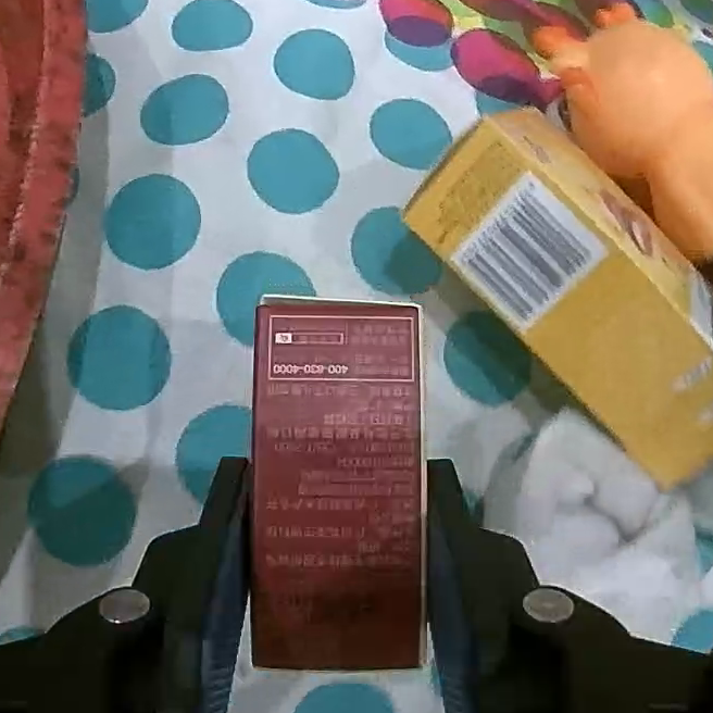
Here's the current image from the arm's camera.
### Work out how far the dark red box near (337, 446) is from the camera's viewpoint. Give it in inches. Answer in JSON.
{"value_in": 4.3}

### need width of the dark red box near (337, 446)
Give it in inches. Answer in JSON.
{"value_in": 1.1}

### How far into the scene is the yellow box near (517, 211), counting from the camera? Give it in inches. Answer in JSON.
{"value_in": 5.0}

